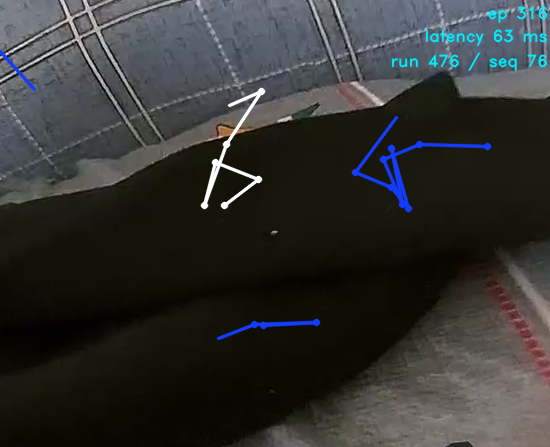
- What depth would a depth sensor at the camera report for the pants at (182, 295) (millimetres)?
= 153
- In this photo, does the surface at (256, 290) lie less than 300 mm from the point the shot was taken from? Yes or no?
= Yes.
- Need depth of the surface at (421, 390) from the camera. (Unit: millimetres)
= 143
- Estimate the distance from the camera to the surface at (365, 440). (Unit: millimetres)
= 134
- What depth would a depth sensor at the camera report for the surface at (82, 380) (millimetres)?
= 136
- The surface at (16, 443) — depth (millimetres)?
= 130
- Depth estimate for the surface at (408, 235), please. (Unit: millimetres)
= 153
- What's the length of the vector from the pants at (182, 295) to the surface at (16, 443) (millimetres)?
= 67
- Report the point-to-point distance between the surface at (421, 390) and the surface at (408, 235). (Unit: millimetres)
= 45
